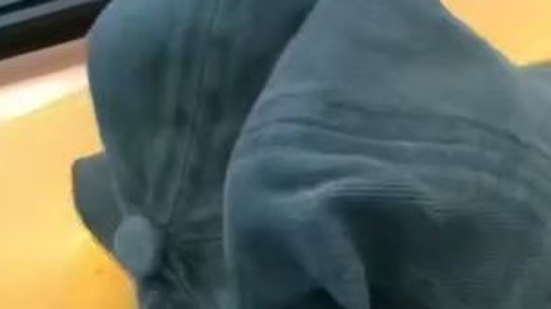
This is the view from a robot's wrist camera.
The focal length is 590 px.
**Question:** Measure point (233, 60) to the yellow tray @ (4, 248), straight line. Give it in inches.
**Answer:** 5.7 in

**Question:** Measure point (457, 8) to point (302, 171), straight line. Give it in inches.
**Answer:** 7.2 in

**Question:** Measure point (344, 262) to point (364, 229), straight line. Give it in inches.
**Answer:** 0.3 in

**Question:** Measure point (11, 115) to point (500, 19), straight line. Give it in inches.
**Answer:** 8.7 in

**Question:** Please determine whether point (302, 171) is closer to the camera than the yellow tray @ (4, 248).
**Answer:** yes

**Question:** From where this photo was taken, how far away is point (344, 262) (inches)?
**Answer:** 3.8 in

